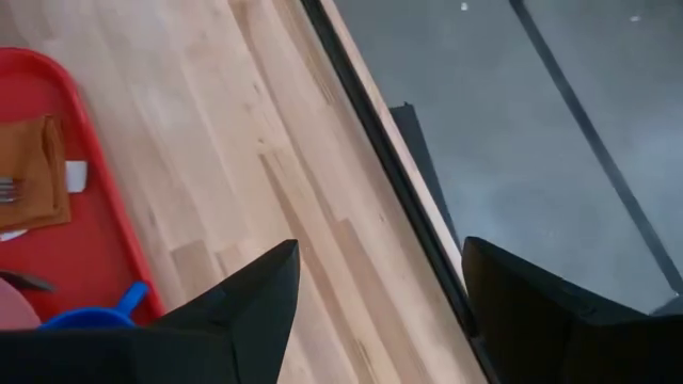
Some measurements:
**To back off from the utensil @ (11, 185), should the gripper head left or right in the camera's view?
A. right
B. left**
A.

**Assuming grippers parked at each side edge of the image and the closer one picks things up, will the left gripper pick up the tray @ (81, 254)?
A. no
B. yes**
B.

